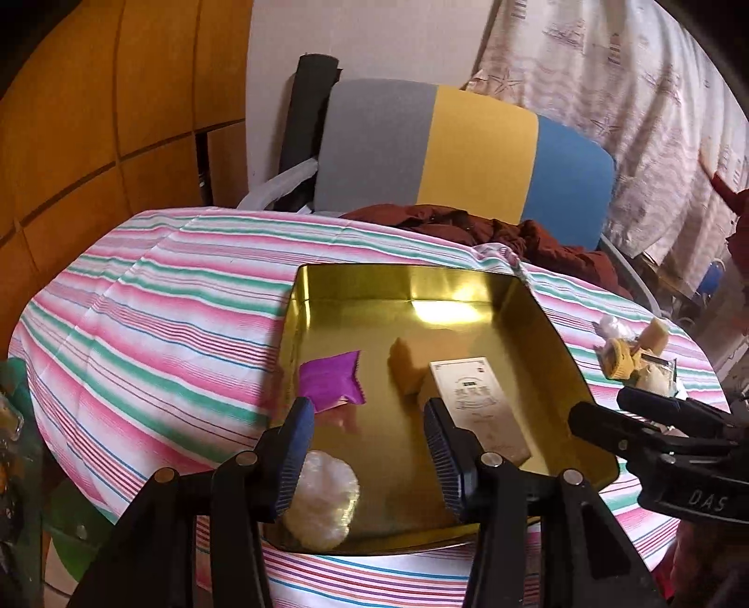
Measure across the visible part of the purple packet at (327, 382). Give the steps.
True size ≈ 4.7 cm
Edge pixels: (298, 388), (356, 377)
Size in the image = √((356 − 298)² + (388 − 377)²) = 59 px
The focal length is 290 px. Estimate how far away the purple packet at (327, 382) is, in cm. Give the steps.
Distance = focal length × true size / size in the image = 290 × 4.7 / 59 = 23.1 cm
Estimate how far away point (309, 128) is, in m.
0.90
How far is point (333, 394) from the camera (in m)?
0.22
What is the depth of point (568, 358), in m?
0.24
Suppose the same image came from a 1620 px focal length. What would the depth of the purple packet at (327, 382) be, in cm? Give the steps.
Distance = focal length × true size / size in the image = 1620 × 4.7 / 59 = 129.1 cm
